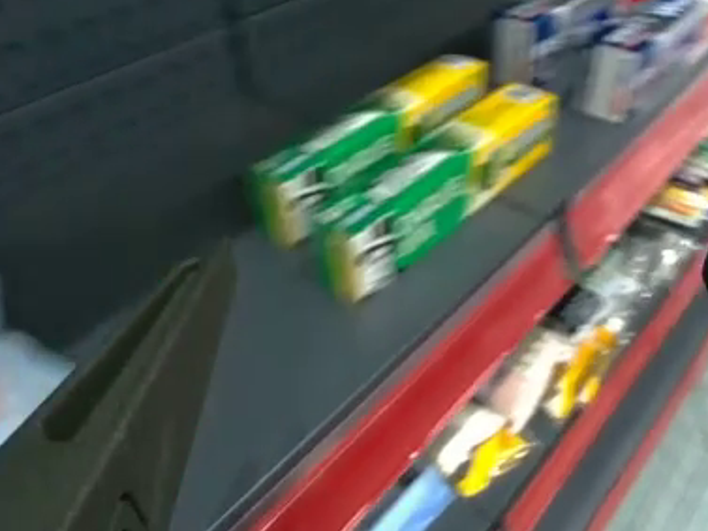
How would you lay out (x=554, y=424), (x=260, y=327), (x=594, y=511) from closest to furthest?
(x=260, y=327)
(x=554, y=424)
(x=594, y=511)

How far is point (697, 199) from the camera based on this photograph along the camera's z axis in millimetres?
1020

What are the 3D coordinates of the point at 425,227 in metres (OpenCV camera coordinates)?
(0.042, -0.021, 0.356)

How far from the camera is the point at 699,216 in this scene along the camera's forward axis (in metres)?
0.99

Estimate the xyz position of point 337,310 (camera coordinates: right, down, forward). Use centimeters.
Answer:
(-0.8, 2.5, 34.4)

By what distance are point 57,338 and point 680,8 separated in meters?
0.50

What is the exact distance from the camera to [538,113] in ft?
1.29

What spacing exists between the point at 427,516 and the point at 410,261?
0.42 m

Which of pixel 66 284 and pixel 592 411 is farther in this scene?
pixel 592 411

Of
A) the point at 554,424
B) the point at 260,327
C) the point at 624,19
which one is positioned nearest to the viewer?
the point at 260,327

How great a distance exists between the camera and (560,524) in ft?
3.44

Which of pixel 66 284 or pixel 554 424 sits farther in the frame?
pixel 554 424

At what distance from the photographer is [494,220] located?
1.250 feet

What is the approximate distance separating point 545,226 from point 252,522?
0.23m

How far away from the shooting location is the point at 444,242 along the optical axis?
373 millimetres

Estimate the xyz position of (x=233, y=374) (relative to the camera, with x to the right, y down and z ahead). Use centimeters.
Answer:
(-6.1, 5.7, 33.1)

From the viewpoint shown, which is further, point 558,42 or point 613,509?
point 613,509

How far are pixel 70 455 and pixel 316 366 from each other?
0.24 m

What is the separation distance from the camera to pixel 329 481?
28.7cm

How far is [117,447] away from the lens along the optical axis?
0.277 feet

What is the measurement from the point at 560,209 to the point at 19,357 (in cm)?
29.8

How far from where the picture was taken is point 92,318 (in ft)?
1.28

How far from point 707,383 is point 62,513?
1.56 meters
